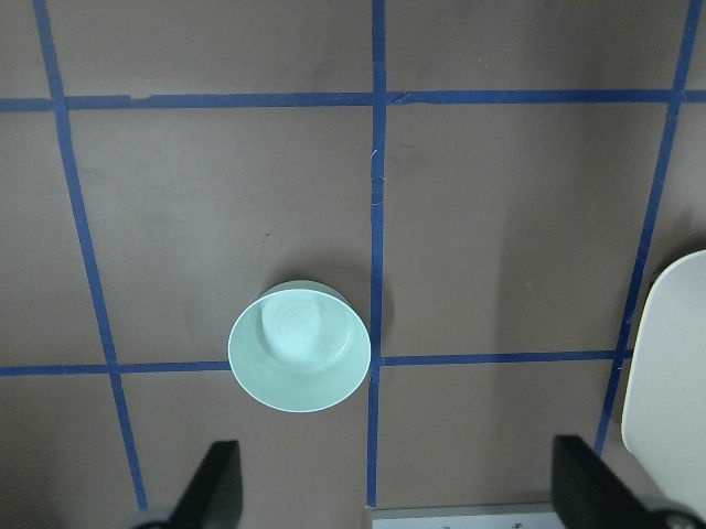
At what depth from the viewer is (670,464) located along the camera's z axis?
0.455 metres

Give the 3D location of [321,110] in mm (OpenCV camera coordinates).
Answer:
(-26, -122, 401)

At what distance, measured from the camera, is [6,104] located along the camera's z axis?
0.391 metres

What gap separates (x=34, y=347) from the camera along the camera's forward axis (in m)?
0.468

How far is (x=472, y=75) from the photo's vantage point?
1.295ft

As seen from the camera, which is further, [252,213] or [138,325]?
[138,325]

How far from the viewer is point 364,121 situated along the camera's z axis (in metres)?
0.405

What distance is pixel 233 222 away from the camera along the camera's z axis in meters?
0.432

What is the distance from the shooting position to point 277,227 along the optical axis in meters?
0.435

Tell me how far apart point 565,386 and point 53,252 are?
0.489 metres

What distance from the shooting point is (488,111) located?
40.6cm

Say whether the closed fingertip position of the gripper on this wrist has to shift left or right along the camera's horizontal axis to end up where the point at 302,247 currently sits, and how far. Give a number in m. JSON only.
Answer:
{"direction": "left", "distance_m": 0.057}

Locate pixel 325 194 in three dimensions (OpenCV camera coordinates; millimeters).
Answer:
(-24, -60, 426)

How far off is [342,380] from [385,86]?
252 mm

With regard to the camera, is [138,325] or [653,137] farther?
[138,325]

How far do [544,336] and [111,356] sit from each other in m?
0.406

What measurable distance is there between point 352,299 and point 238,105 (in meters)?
0.190

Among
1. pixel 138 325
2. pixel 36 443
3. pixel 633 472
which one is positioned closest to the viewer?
pixel 138 325

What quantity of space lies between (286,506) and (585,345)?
35.3 cm

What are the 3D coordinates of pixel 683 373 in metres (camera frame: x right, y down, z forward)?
(0.311, 0.101, 0.481)

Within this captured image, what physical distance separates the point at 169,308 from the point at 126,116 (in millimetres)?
167

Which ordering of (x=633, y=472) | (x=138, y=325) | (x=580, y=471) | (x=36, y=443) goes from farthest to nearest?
(x=633, y=472)
(x=36, y=443)
(x=138, y=325)
(x=580, y=471)

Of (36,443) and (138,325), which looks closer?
(138,325)

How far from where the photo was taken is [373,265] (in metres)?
0.451

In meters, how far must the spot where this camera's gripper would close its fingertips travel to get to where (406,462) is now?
0.407

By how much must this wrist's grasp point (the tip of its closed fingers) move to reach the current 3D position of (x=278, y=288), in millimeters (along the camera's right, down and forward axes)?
(-76, -39, 269)

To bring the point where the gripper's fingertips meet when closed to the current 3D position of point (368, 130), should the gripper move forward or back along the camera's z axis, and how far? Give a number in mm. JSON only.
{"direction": "forward", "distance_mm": 248}
